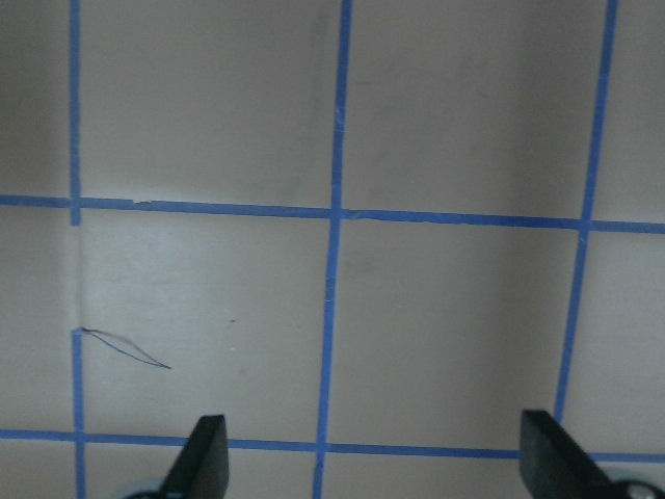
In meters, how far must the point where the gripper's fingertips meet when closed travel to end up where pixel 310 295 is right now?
0.310

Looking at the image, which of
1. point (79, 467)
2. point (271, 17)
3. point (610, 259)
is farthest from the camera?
point (79, 467)

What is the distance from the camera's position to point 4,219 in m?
0.454

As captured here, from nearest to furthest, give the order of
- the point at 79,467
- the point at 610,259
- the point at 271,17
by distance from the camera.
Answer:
1. the point at 271,17
2. the point at 610,259
3. the point at 79,467

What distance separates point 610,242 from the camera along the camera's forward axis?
0.462 m

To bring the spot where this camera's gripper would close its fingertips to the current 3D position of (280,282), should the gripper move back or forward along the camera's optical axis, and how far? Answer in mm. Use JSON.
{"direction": "forward", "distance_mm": 305}

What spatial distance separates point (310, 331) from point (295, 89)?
227mm

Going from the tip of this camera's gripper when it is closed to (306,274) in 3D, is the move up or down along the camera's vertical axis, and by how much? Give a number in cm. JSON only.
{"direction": "up", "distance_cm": 3.3}

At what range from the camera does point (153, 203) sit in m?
0.453

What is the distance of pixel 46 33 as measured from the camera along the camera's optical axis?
42.9 cm

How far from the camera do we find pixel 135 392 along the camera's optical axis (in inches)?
18.98

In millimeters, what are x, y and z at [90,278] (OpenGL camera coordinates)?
(-234, -27, -464)

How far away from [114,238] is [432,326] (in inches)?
12.47

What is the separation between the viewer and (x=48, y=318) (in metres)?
0.470

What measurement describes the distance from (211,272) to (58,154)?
0.579 ft

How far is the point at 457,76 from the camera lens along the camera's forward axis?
436mm

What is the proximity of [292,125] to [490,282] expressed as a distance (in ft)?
0.787

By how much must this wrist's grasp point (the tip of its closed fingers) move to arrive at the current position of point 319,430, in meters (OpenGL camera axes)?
(-0.027, -0.126, -0.330)

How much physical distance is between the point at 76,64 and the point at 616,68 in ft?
1.601

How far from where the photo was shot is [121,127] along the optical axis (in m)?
0.442

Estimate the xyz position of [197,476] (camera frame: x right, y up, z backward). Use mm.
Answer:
(-33, -54, -115)

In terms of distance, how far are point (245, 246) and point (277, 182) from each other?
2.70 inches

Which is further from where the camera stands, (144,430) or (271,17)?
(144,430)

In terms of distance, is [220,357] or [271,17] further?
[220,357]

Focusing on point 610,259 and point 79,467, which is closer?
point 610,259

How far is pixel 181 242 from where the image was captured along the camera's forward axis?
459 mm

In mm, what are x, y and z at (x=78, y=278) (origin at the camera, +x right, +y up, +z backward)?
(-246, -27, -463)
